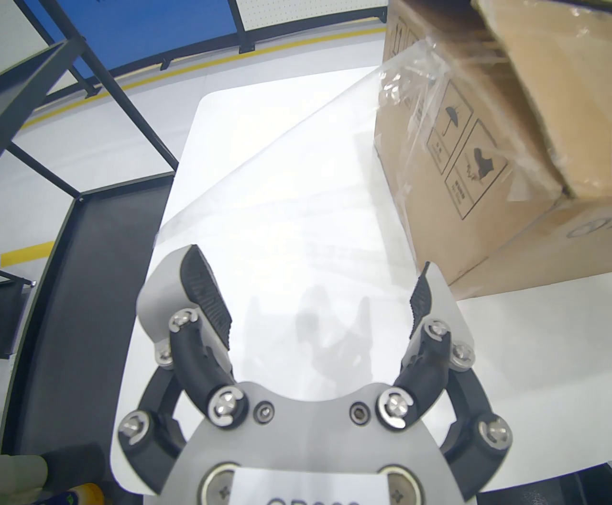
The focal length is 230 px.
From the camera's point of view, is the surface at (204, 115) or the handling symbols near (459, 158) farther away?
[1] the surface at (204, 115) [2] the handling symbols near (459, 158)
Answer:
[1] the surface at (204, 115)
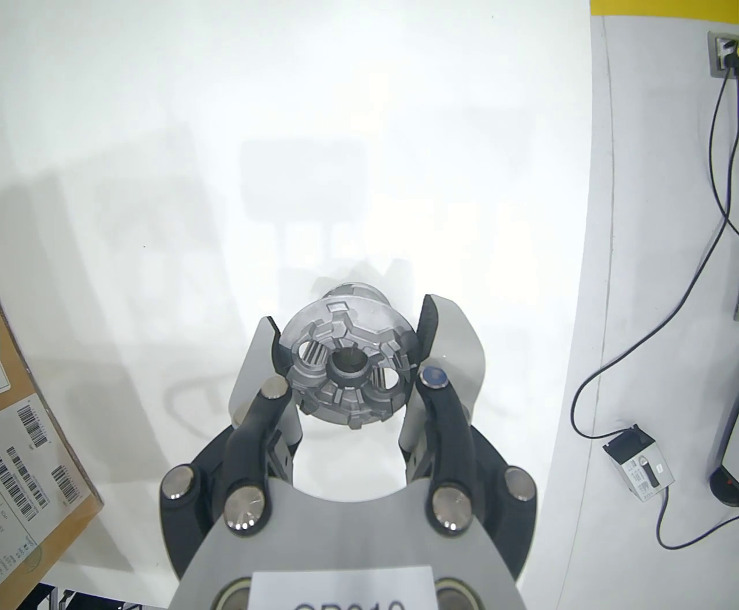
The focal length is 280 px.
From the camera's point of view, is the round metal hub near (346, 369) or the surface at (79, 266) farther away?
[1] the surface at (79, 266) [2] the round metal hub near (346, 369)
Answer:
[1] the surface at (79, 266)
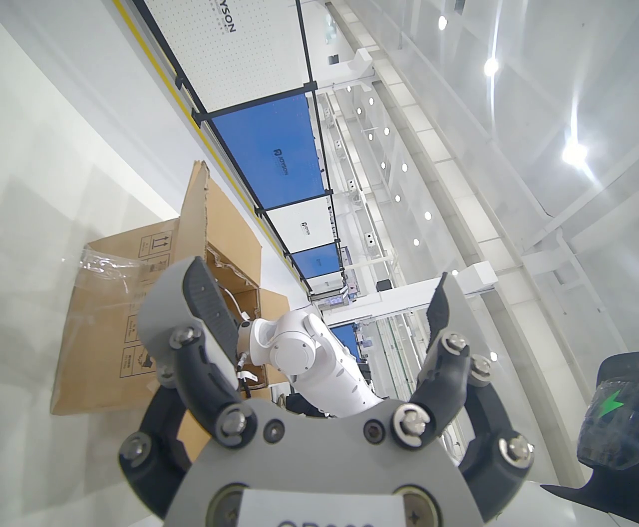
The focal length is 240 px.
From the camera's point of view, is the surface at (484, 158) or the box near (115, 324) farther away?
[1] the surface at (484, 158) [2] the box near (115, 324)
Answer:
[1] the surface at (484, 158)
